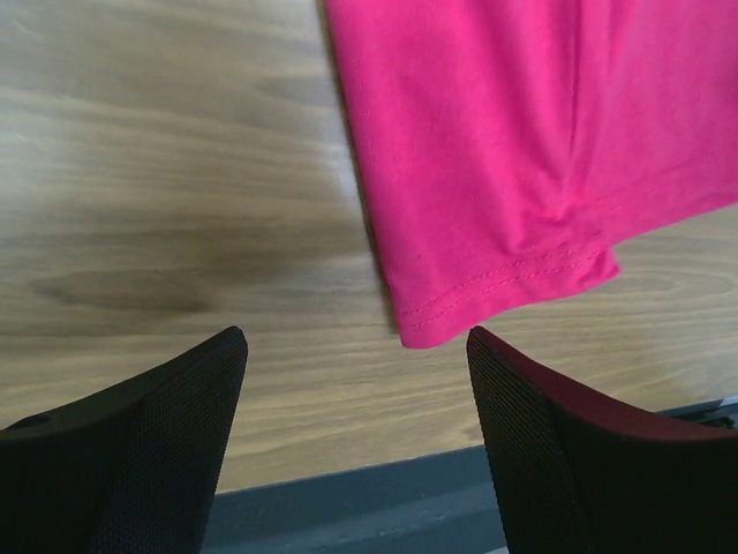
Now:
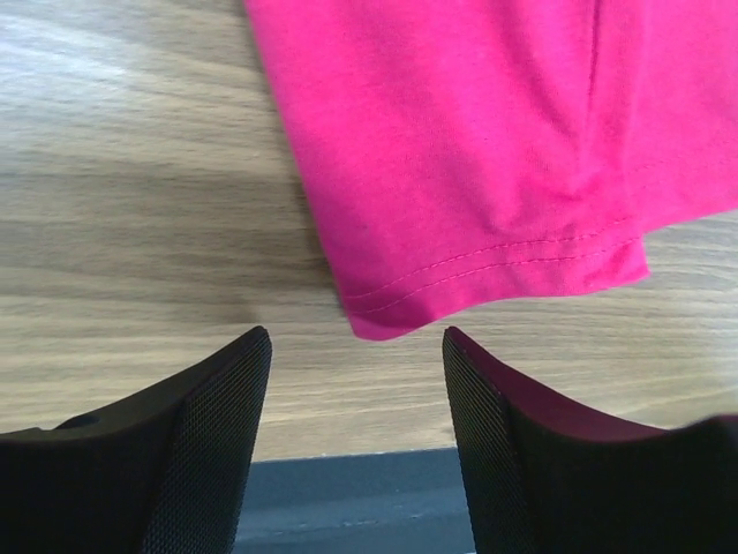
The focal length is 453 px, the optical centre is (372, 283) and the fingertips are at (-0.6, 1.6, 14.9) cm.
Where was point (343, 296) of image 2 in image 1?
[399, 313]
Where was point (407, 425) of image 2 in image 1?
[436, 428]
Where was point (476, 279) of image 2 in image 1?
[497, 292]
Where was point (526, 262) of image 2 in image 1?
[534, 274]
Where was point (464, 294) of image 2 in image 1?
[488, 305]
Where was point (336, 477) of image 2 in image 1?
[374, 486]
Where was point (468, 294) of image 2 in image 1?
[492, 305]
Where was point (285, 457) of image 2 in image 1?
[335, 470]
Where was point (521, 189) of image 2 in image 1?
[526, 220]
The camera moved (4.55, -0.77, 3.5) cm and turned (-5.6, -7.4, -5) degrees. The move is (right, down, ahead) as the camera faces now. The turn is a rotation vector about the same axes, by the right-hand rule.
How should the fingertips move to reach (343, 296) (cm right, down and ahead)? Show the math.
Same point in image 1: (399, 313)
Lens distortion: small
Corrected for the turn = (399, 313) rotated by (5.6, 7.4, 5) degrees = (458, 274)
Parallax in x = 458 - 343 = 115 px
Pixels from centre = 458 - 372 = 86 px
Depth = (focal length * move right - pixels from centre * move ahead) / parallax = (453 * 4.55 - 86 * 3.5) / 115 = (2061.15 - 301) / 115 = 1760.15 / 115 = 15.3 cm
Right of the camera = (x - centre x) * depth / focal length = (343 - 372) * 15.3 / 453 = -1.0 cm
Down from the camera = (y - centre y) * depth / focal length = (296 - 283) * 15.3 / 453 = 0.4 cm
From the fingertips = (right, down, depth) - fingertips = (-1.0, 0.4, 15.3) - (-0.6, 1.6, 14.9) = (-0.4, -1.2, 0.4) cm
Between the fingers? maybe
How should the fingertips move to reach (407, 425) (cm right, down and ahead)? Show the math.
Same point in image 1: (436, 428)
Lens distortion: small
Corrected for the turn = (436, 428) rotated by (5.6, 7.4, 5) degrees = (483, 391)
Parallax in x = 483 - 407 = 76 px
Pixels from centre = 483 - 372 = 111 px
Depth = (focal length * move right - pixels from centre * move ahead) / parallax = (453 * 4.55 - 111 * 3.5) / 76 = (2061.15 - 388.5) / 76 = 1672.65 / 76 = 22.0 cm
Right of the camera = (x - centre x) * depth / focal length = (407 - 372) * 22.0 / 453 = 1.7 cm
Down from the camera = (y - centre y) * depth / focal length = (425 - 283) * 22.0 / 453 = 6.9 cm
From the fingertips = (right, down, depth) - fingertips = (1.7, 6.9, 22.0) - (-0.6, 1.6, 14.9) = (2.3, 5.3, 7.1) cm
Between the fingers? no
